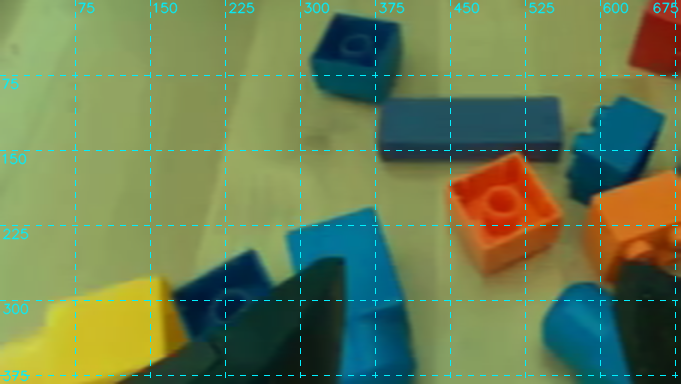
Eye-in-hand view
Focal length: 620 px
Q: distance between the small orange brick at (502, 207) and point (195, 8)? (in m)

about 0.206 m

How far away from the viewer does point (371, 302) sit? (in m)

about 0.195 m

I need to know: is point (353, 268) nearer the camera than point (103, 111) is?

yes

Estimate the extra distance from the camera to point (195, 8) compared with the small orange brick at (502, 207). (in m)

about 0.117 m

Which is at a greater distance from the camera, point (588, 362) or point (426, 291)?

point (426, 291)

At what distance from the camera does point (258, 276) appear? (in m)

about 0.218 m

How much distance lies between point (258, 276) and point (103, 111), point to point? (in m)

about 0.137 m

